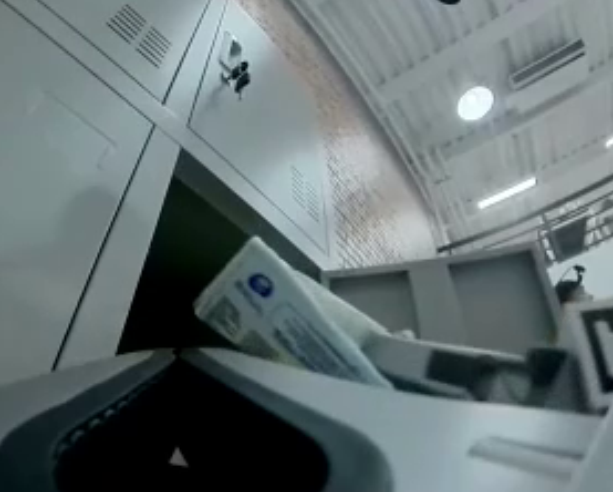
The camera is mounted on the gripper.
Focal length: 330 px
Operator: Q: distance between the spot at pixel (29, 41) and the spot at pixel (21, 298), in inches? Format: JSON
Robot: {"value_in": 6.8}
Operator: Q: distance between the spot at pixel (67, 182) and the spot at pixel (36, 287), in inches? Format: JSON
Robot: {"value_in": 2.5}
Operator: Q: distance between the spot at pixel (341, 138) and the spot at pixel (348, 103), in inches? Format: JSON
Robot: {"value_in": 39.3}
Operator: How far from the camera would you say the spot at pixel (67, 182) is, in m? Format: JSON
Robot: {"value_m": 0.151}
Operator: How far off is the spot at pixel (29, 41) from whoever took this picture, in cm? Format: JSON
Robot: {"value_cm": 13.7}
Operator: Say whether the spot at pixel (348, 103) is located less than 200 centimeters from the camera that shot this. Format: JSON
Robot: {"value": false}
